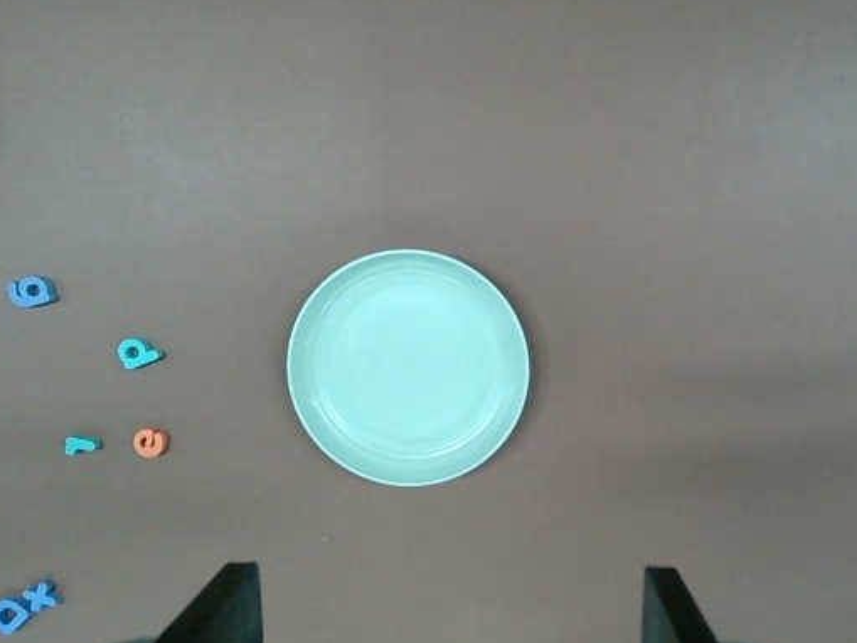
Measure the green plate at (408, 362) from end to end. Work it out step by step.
Actual size ~ 19.6 cm
Endpoints: (324, 283), (492, 451)
Apparent size = sqrt((492 - 324)**2 + (451 - 283)**2) = 238 px
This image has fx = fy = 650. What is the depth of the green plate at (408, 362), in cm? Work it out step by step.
Distance from the camera = focal length * actual size / apparent size = 650 * 19.6 / 238 = 53.5 cm
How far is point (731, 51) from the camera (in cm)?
52.4
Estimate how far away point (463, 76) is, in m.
0.526
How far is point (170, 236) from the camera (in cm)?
54.5
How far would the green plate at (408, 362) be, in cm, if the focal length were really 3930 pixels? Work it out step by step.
Distance from the camera = focal length * actual size / apparent size = 3930 * 19.6 / 238 = 323.6 cm
